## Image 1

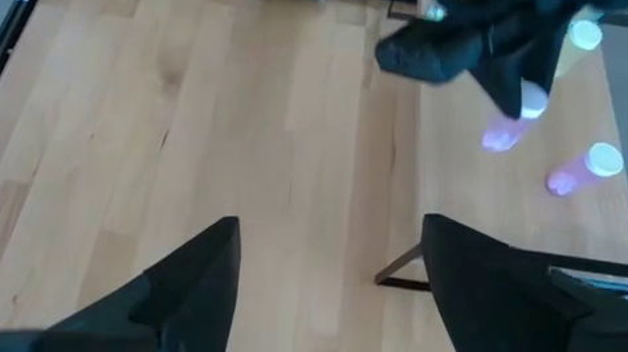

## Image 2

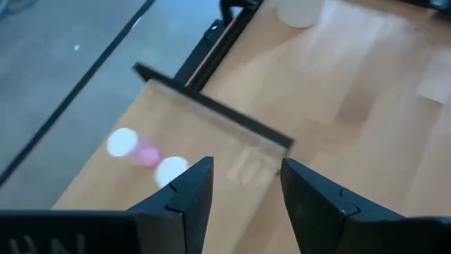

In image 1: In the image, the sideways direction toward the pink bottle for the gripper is right.
